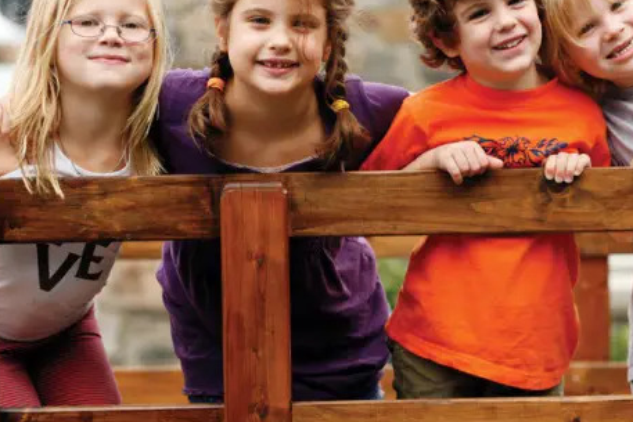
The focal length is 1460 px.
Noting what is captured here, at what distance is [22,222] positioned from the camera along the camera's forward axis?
266 cm

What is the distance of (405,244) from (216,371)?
1.24 metres

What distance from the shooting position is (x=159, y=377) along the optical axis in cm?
433

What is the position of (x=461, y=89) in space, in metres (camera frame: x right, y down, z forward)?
(0.31, -0.26, 3.12)

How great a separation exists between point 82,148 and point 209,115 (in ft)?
1.04

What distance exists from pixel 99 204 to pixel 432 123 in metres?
0.76

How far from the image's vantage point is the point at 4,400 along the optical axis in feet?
10.5

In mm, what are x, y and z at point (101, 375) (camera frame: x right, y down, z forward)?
(-496, 382, 3410)

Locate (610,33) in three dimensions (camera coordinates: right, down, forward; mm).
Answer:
(618, -374, 3047)

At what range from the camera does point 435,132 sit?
3.04 meters

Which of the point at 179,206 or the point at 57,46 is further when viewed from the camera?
the point at 57,46

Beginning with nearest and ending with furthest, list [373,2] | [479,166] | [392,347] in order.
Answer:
[479,166] → [392,347] → [373,2]

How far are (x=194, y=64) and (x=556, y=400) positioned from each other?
5726 millimetres

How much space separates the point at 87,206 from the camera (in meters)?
2.67

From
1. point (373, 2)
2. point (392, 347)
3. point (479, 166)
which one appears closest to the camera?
point (479, 166)

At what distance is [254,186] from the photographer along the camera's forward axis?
263cm

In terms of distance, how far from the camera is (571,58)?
313 centimetres

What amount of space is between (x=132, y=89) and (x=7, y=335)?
611mm

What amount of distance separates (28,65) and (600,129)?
48.3 inches

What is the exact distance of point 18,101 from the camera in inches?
122

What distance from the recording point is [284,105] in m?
3.09

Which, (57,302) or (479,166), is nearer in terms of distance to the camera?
(479,166)
